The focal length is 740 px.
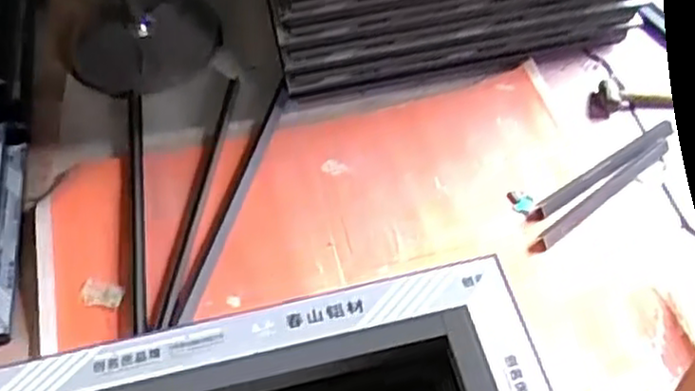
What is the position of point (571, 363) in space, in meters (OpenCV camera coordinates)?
(0.462, 0.348, 1.530)

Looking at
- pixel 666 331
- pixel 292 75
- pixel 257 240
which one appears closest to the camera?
pixel 666 331

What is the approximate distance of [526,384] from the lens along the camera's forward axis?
2.070ft

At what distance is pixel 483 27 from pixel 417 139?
322mm

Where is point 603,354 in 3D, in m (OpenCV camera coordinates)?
(0.529, 0.329, 1.531)

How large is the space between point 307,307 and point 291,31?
3.977 feet

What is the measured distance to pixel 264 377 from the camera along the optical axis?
0.664m

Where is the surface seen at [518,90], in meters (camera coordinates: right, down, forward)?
(0.450, -0.275, 1.943)

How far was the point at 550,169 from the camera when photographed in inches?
70.96

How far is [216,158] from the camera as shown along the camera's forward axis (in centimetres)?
187.5

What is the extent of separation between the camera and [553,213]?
1703 millimetres

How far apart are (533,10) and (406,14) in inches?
12.65

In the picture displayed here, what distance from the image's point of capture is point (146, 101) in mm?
2003

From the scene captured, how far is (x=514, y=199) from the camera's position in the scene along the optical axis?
176.3cm

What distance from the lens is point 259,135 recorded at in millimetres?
1914

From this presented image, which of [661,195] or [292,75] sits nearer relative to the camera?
[661,195]

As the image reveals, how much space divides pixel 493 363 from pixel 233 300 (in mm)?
1056

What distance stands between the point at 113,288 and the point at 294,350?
1171mm

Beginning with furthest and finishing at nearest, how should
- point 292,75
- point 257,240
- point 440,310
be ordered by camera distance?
point 292,75 > point 257,240 > point 440,310

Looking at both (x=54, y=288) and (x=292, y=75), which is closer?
(x=54, y=288)

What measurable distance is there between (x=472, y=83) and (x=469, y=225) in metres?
0.428

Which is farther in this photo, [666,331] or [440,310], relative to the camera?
[666,331]

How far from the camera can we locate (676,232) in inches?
65.28
